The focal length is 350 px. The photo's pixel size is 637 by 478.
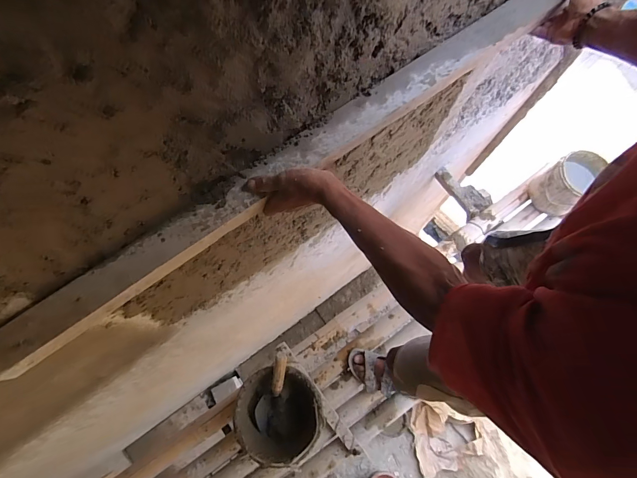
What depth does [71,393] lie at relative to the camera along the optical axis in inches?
34.15

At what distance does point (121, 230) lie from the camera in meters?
0.456

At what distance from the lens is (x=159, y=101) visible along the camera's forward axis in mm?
336

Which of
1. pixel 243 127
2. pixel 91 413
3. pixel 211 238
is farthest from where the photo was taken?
pixel 91 413

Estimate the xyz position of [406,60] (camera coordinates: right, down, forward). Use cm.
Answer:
(14.5, -29.3, 57.4)

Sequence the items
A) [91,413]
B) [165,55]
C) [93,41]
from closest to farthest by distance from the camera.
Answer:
[93,41]
[165,55]
[91,413]

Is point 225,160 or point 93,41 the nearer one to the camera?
point 93,41

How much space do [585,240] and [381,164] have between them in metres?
0.765

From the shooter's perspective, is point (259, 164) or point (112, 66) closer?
point (112, 66)

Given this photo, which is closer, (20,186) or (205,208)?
(20,186)

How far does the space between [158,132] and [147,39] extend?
3.97 inches

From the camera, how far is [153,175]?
16.32 inches

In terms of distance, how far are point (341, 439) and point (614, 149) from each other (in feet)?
7.416

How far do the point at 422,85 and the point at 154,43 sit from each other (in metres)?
0.422

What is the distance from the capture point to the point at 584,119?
207.0 centimetres

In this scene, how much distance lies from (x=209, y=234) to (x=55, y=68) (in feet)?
0.896

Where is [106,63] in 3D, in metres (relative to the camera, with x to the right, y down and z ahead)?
(-0.169, -0.140, 0.278)

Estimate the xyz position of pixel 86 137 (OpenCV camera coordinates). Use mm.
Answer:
(-211, -93, 318)

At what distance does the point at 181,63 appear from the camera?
325 millimetres

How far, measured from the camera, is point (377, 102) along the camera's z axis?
558 mm

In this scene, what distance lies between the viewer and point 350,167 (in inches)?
32.04

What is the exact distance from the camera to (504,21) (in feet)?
2.020

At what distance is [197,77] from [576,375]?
378 millimetres
